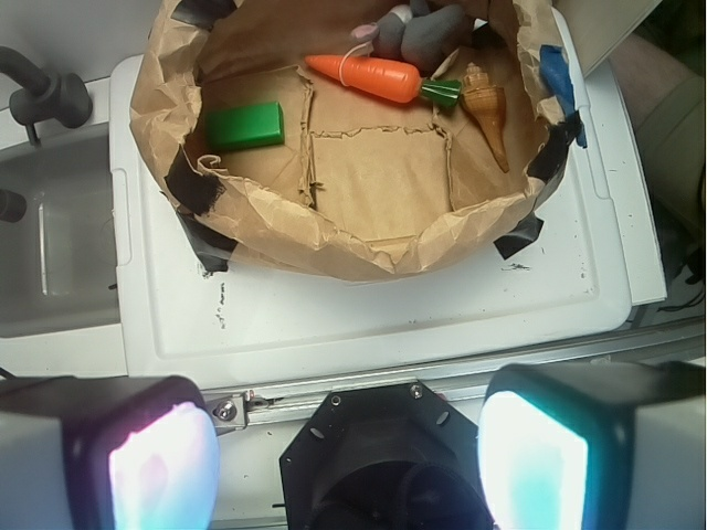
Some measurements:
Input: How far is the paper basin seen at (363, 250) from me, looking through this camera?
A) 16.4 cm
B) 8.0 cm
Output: A
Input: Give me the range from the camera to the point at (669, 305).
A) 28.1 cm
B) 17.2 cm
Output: A
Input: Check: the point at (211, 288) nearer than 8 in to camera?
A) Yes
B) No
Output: B
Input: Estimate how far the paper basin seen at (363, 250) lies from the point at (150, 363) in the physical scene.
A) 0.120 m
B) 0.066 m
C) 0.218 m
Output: C
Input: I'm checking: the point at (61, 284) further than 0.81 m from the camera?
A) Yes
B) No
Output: B
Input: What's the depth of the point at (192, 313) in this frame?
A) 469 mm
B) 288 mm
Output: B
